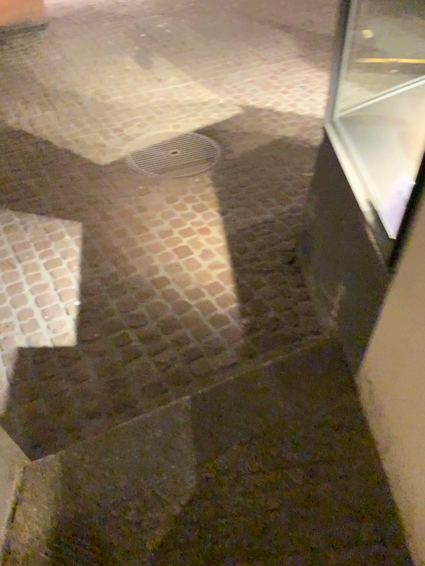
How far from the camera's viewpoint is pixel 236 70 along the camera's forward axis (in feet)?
15.6

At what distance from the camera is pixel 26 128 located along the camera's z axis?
374 centimetres

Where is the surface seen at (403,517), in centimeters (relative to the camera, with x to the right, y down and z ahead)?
(59, 75, 146)

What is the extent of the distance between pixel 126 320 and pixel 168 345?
261mm

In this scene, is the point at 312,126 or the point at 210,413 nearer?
the point at 210,413

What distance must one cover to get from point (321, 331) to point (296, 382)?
42 cm

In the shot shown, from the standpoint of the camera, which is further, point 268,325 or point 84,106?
point 84,106

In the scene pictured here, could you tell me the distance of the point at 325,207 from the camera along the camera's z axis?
7.19ft

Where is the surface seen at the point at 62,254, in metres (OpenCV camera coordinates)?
(-0.84, -0.13, 2.64)

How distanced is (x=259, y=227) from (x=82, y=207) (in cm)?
112

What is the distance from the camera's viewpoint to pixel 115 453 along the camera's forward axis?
5.54 feet

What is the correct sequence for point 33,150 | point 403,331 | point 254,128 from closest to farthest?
1. point 403,331
2. point 33,150
3. point 254,128

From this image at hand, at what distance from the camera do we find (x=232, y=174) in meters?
3.28

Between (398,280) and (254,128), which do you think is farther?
(254,128)

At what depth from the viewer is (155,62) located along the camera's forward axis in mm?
4879

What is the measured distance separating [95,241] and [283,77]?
293 cm

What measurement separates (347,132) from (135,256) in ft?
4.27

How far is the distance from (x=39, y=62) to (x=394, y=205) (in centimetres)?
440

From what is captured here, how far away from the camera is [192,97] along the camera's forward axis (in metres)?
4.27

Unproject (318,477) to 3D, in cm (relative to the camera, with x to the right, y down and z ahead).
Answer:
(36, 68, 159)

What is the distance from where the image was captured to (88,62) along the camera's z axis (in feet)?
15.8

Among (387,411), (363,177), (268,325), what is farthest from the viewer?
(268,325)

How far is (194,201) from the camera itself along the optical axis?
303 centimetres
